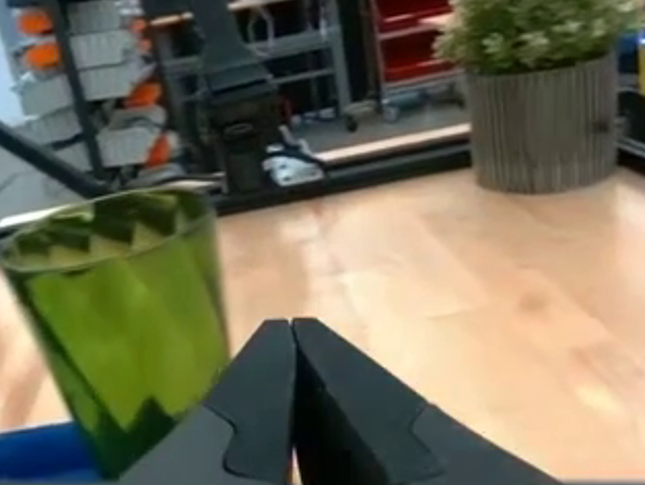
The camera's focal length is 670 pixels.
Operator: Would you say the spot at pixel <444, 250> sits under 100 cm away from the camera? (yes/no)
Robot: Yes
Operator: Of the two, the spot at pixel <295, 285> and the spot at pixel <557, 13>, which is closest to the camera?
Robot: spot at pixel <295, 285>
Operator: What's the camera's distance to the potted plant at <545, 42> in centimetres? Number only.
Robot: 60.2
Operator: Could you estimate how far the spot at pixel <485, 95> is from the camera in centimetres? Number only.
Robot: 63.3
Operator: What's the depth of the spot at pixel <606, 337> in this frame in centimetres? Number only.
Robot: 38.8
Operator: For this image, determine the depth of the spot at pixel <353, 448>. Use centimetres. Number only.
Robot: 7.1
